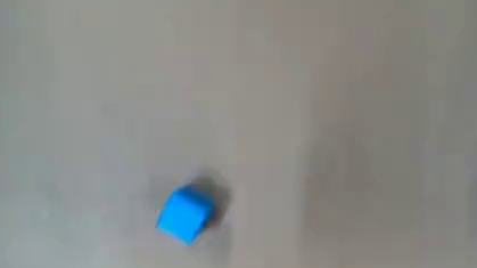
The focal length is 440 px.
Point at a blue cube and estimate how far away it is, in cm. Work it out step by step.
Position in the image: (187, 213)
Edges: (175, 236), (199, 192)
Span in pixels = √((199 - 175)² + (236 - 192)²) = 50 px
Real span ≈ 2.6 cm
Depth = focal length × real span / span in pixels = 440 × 2.6 / 50 = 22.9 cm
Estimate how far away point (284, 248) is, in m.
0.24
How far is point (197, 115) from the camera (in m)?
0.23
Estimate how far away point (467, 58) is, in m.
0.21
